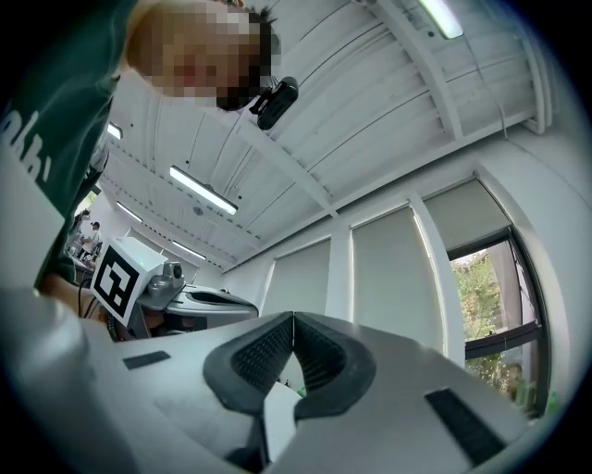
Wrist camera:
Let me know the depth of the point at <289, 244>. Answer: approximately 2.42 metres
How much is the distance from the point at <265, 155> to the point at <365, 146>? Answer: approximately 1.05 metres
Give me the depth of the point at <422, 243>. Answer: approximately 0.98 metres
